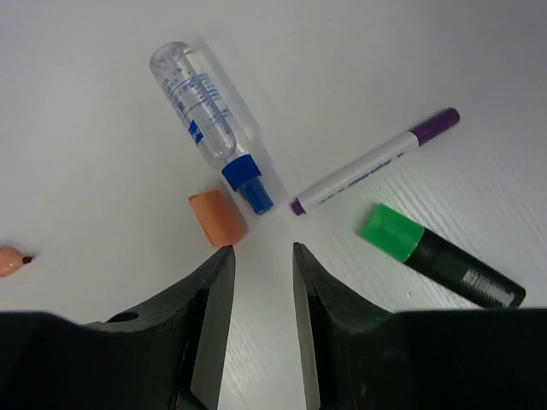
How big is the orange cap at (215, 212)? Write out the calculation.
Real size ≈ 4.0 cm
Opposite edges: (204, 193), (233, 244)
Size in the image = √((233 - 204)² + (244 - 193)²) = 59 px
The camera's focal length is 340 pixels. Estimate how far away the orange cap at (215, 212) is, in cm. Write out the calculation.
Depth = focal length × real size / size in the image = 340 × 4.0 / 59 = 23.1 cm
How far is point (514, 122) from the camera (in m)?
0.211
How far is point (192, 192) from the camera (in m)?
0.246
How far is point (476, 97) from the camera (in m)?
0.215
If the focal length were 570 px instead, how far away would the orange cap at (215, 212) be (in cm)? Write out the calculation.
Depth = focal length × real size / size in the image = 570 × 4.0 / 59 = 38.6 cm
